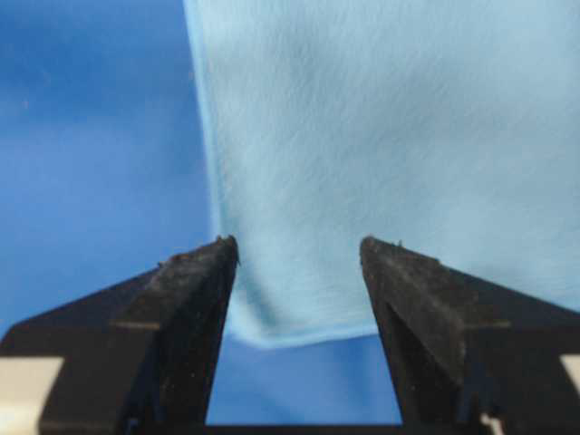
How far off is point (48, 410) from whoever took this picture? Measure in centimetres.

Approximately 7.6 cm

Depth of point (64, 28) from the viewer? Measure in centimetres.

Approximately 24.3 cm

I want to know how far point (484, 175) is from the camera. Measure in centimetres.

Approximately 20.0 cm

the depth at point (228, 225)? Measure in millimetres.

Approximately 223 mm

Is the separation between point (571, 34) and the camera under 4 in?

No

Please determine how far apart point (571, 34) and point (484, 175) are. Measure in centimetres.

Approximately 5.2 cm

